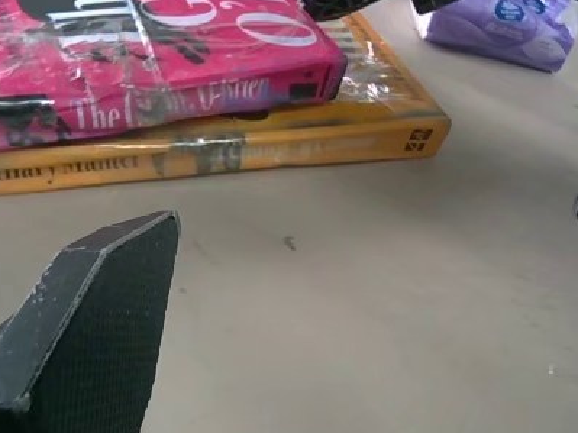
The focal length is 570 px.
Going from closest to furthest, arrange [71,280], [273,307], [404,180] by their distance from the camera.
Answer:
[71,280], [273,307], [404,180]

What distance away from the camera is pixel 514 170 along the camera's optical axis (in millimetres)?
310

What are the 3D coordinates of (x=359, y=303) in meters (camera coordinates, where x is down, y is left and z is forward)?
(0.033, -0.027, 0.216)

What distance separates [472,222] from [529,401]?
9.5cm

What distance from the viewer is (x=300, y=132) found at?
0.864 feet

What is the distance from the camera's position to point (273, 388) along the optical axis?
180 millimetres

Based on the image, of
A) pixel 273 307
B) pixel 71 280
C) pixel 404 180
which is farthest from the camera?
pixel 404 180

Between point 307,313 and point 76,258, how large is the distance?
140mm

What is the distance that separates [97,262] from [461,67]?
1.246ft

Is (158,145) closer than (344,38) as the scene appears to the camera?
Yes

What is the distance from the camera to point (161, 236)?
0.310ft

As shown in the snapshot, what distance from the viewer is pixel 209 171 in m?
0.256

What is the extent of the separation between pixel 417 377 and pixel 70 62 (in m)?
0.170

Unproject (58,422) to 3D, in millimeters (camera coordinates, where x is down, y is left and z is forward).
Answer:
(22, 25, 63)

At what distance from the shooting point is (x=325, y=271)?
0.224 m

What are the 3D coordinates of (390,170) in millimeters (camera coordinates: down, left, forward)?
(-24, -51, 287)

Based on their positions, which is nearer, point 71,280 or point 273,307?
point 71,280

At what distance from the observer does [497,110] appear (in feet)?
1.191

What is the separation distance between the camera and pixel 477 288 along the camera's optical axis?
0.768 ft

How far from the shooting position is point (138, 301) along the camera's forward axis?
8.4cm

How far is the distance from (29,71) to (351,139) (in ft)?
0.467

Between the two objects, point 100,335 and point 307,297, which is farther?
point 307,297

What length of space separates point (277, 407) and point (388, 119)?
0.532ft
